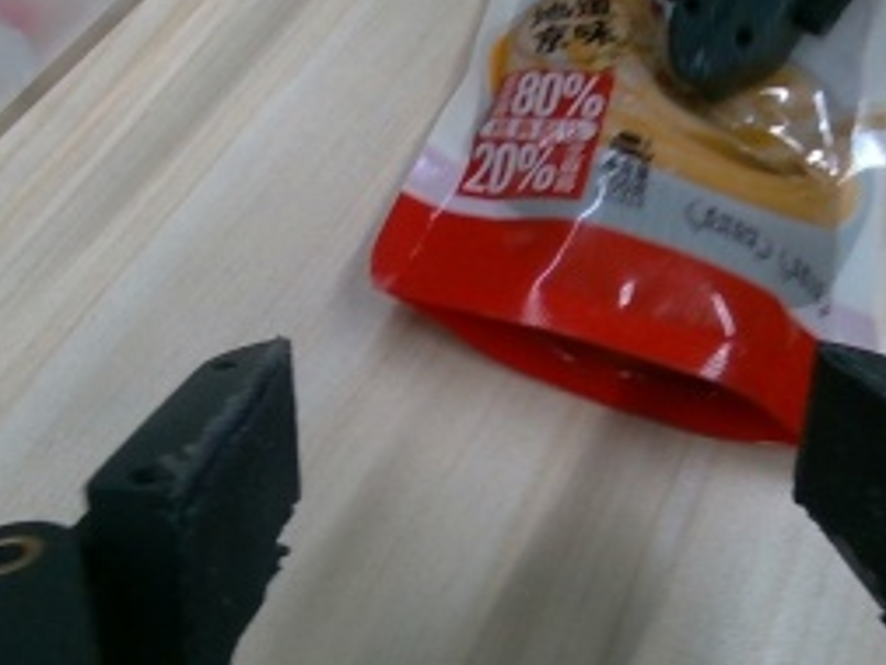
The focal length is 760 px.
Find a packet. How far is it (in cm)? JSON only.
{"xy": [628, 229], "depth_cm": 12.5}
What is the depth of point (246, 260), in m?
0.141
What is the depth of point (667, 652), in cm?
12.2
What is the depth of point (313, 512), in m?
0.125
